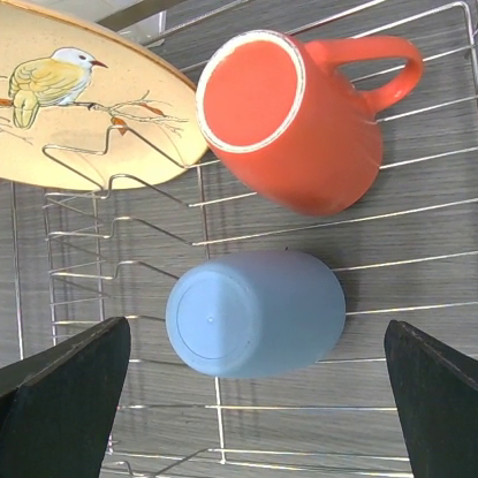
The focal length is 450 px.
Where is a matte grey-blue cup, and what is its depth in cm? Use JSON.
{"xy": [250, 313], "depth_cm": 19.7}
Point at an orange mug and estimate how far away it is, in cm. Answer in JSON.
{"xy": [288, 123], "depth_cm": 19.4}
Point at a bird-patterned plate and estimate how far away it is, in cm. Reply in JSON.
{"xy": [1, 80], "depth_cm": 26.1}
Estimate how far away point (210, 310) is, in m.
0.20
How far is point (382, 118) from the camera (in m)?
0.30
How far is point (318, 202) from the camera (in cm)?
25.9
